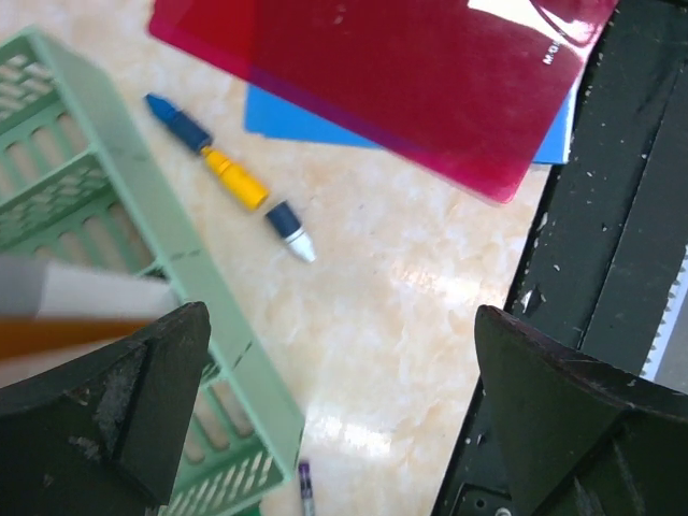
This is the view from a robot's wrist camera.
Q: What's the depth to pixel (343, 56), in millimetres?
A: 357 mm
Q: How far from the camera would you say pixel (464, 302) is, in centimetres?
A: 37.6 cm
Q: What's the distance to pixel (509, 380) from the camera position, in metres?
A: 0.120 m
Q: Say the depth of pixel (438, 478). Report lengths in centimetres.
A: 38.6 cm
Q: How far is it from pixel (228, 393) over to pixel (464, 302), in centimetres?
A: 20.6 cm
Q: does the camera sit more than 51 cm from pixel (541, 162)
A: nope
